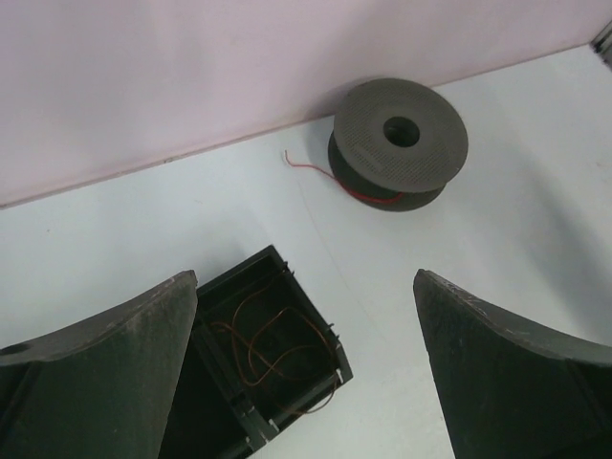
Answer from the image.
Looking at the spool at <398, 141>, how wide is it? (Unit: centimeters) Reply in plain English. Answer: Edge to edge, the spool at <398, 141> spans 19.6 centimeters.
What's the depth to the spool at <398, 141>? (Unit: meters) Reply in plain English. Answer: The z-distance from the camera to the spool at <398, 141> is 0.566 meters.
